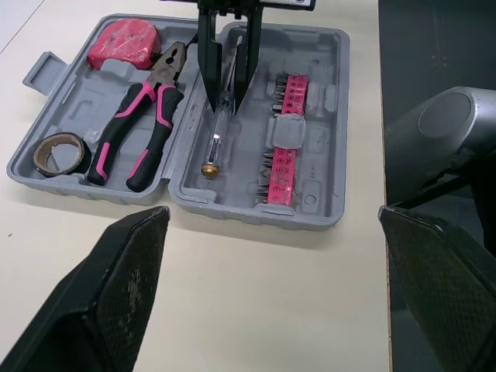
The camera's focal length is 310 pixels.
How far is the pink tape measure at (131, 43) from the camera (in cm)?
28.7
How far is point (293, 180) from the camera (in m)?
0.216
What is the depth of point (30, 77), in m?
0.246
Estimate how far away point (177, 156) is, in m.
0.223
